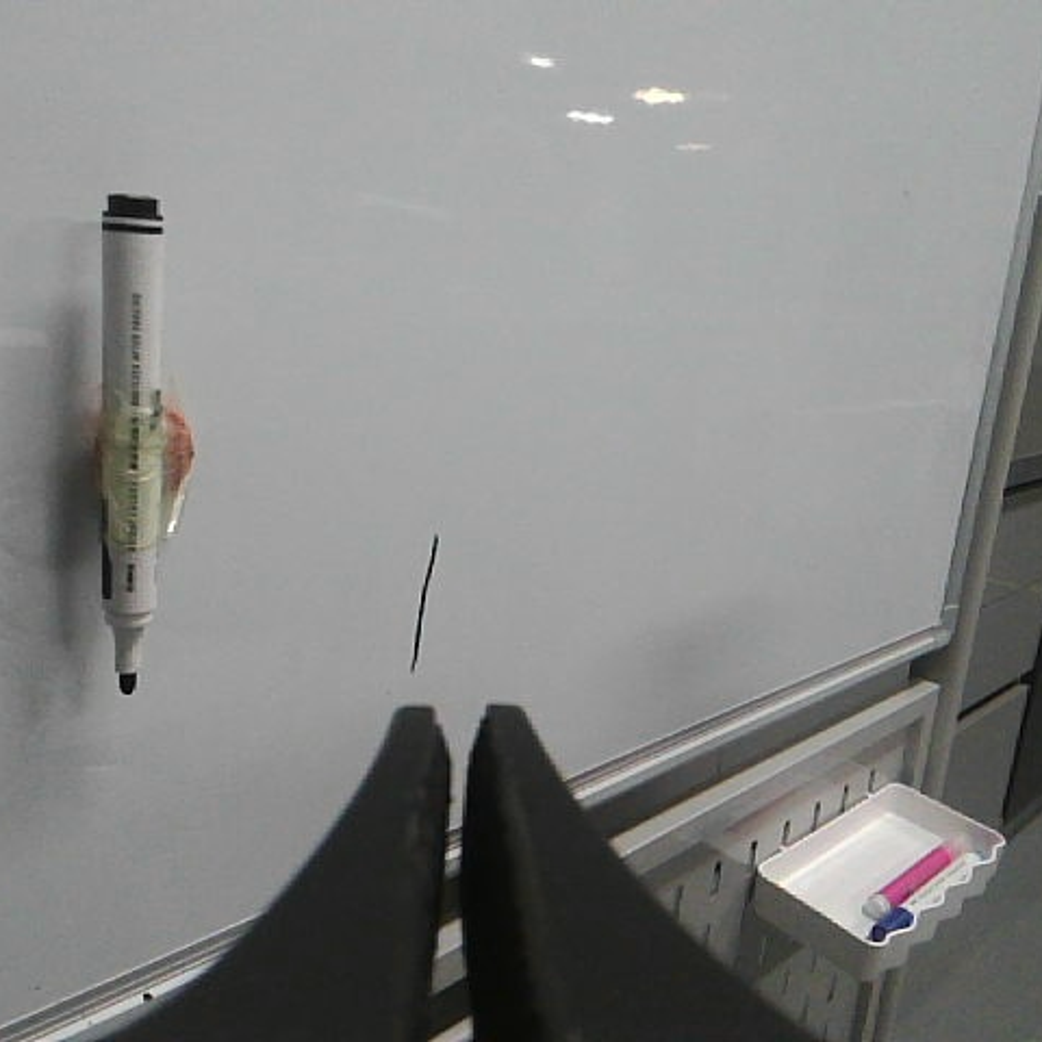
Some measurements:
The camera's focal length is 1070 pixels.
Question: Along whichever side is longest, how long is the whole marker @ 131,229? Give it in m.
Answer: I'd put the whole marker @ 131,229 at 0.135 m.

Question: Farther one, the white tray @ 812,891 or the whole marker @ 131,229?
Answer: The white tray is deeper.

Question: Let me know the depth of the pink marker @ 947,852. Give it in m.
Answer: 0.752 m.

